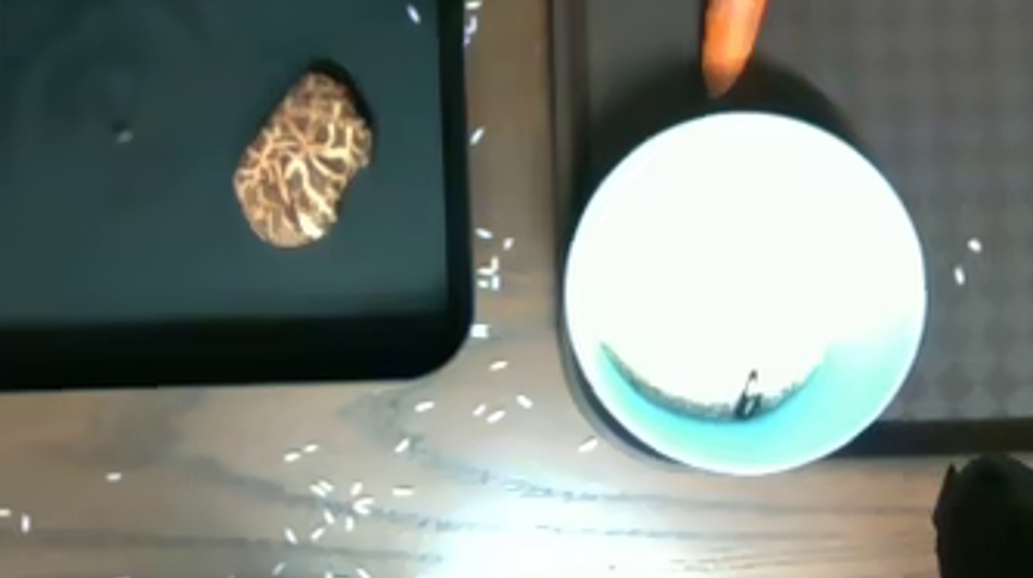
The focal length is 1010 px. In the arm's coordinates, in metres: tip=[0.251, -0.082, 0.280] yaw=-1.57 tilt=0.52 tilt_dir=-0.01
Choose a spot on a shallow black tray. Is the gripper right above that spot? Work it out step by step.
Shallow black tray: pixel (13, 41)
Where the gripper would land: (459, 293)
Gap right in the image ≈ -0.174 m
Gap up in the image ≈ 0.095 m
Image right, in the arm's axes = (cos(yaw), sin(yaw)) = (cos(-1.57), sin(-1.57)) = (0.001, -1.000)
Image up, in the arm's axes = (-sin(yaw), cos(yaw)) = (1.000, 0.001)
Move = gap right × image right + gap up × image up = -0.174 × (0.001, -1.000) + 0.095 × (1.000, 0.001) = (0.095, 0.174) m
New position = tip + move = (0.251, -0.082) + (0.095, 0.174) = (0.346, 0.092) m
Distance to move = √(0.095² + 0.174²) = 0.198 m
Lined up (within 0.02 m)? 0.198 ≥ 0.02, so no
